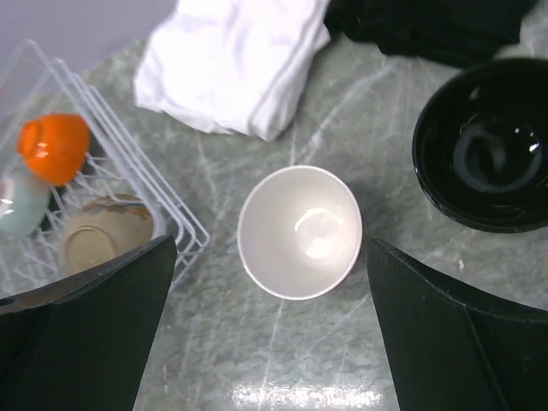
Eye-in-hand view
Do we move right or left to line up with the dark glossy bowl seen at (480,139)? right
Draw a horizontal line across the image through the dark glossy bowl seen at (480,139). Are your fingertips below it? yes
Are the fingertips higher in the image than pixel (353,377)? yes
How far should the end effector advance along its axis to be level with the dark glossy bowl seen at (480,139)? 12.0cm
